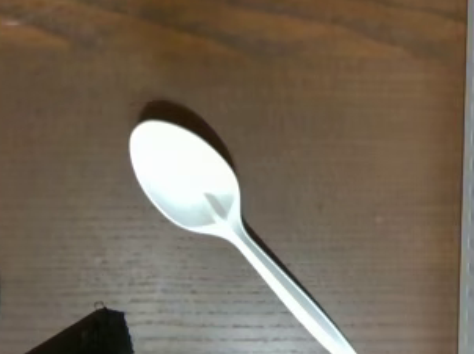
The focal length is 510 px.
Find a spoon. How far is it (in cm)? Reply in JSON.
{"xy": [185, 177], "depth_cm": 23.8}
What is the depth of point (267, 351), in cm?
26.6
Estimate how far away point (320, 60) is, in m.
0.251
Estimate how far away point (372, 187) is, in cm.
26.5
